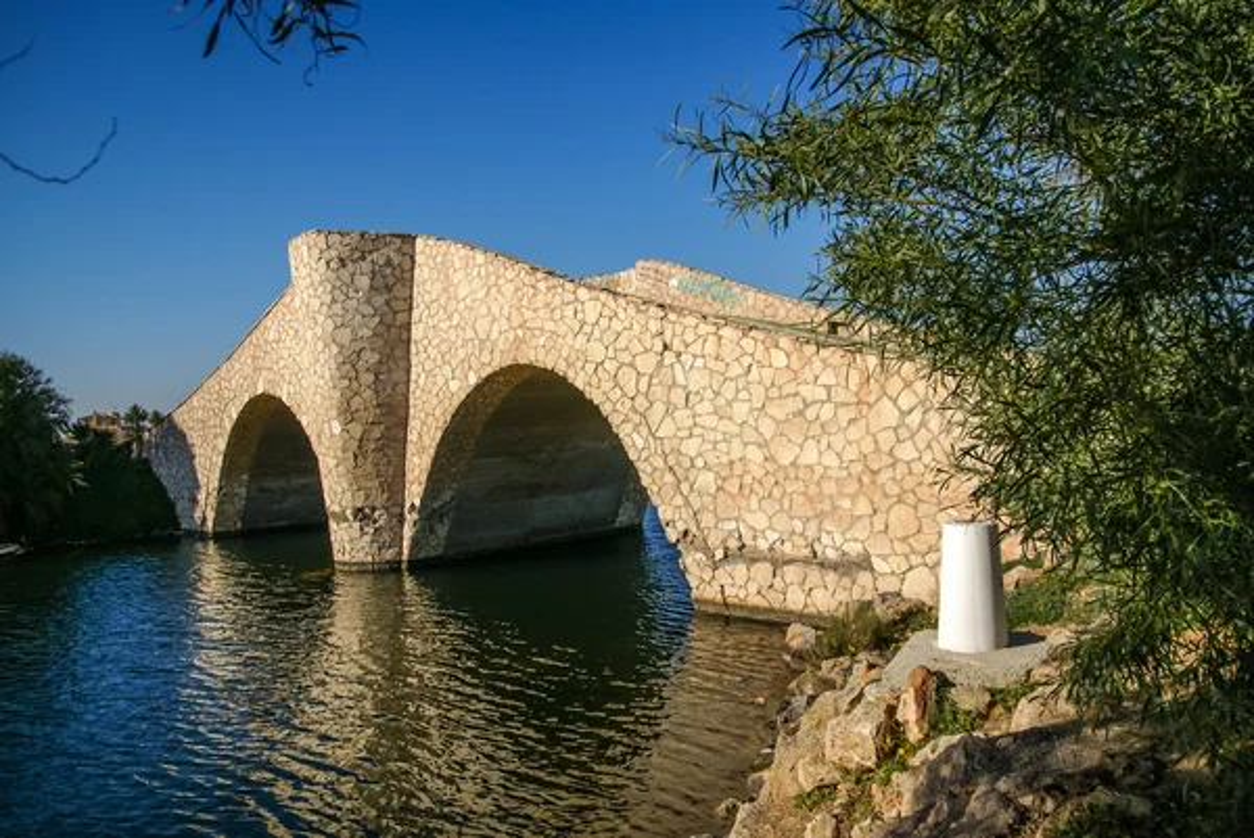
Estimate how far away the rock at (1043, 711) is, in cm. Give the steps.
Endpoints: (1009, 724), (1077, 710)
True size ≈ 33.2 cm
Size in pixels = √((1077 − 1009)² + (724 − 710)²) = 69 px
Focal length ≈ 960 px
Distance = focal length × true size ÷ size in pixels = 960 × 33.2 ÷ 69 = 461.9 cm
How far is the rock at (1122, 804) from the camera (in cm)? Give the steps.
Endpoints: (1087, 795), (1151, 810)
True size ≈ 24.9 cm
Size in pixels = √((1151 − 1087)² + (810 − 795)²) = 66 px
Distance = focal length × true size ÷ size in pixels = 960 × 24.9 ÷ 66 = 362.2 cm
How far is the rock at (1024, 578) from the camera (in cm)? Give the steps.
Endpoints: (1003, 588), (1043, 569)
True size ≈ 38.2 cm
Size in pixels = √((1043 − 1003)² + (588 − 569)²) = 44 px
Distance = focal length × true size ÷ size in pixels = 960 × 38.2 ÷ 44 = 833.5 cm
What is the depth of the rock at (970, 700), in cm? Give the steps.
Endpoints: (949, 695), (991, 701)
True size ≈ 23.2 cm
Size in pixels = √((991 − 949)² + (701 − 695)²) = 42 px
Distance = focal length × true size ÷ size in pixels = 960 × 23.2 ÷ 42 = 530.3 cm
